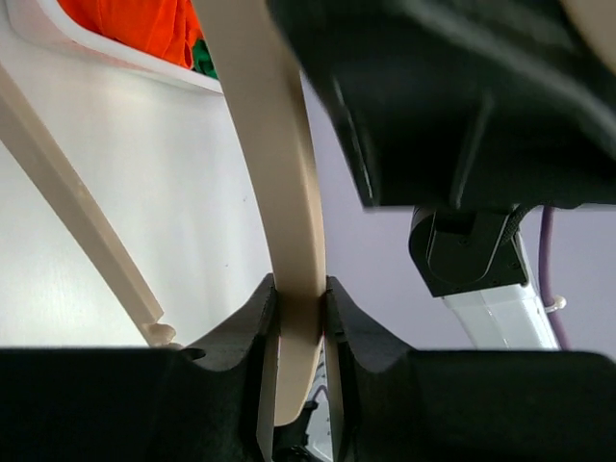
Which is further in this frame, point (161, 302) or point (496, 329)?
point (161, 302)

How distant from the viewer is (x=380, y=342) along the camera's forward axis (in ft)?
0.264

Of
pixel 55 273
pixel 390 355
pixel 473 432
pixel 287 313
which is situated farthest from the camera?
pixel 55 273

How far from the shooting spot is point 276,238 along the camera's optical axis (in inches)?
4.08

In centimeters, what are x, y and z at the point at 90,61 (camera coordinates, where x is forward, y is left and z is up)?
(40.0, 23.6, 18.7)

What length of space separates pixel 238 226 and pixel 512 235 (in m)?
0.476

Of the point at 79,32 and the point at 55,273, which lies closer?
the point at 79,32

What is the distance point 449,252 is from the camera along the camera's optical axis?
0.692 feet

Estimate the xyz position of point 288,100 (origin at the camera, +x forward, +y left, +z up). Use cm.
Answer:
(7.8, 0.4, 2.8)

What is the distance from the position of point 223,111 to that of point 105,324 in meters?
0.373

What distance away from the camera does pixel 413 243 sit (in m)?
0.223

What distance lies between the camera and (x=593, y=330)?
576 millimetres

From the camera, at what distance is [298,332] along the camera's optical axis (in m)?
0.130

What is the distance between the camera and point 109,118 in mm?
420

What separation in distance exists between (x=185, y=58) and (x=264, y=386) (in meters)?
0.405

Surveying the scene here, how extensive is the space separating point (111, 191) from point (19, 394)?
437 mm

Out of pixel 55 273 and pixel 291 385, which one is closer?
pixel 291 385

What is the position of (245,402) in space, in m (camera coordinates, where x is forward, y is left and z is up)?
(0.060, 0.010, -0.027)

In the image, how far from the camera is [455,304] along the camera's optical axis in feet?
0.811

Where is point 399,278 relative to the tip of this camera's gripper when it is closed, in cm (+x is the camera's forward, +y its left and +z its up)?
(64.2, -19.2, -7.4)

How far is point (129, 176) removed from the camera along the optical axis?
0.439m

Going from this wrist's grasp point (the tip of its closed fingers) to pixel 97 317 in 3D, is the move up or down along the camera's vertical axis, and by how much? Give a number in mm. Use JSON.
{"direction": "down", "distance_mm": 68}

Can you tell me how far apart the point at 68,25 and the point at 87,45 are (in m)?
0.017

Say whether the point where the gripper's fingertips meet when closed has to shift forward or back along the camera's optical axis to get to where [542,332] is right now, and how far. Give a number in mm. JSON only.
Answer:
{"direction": "forward", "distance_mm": 104}

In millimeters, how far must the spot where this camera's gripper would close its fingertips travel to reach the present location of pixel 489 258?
117

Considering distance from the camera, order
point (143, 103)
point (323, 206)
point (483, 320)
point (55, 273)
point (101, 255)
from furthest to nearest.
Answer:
1. point (323, 206)
2. point (143, 103)
3. point (55, 273)
4. point (483, 320)
5. point (101, 255)

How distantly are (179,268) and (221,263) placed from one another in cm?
8.8
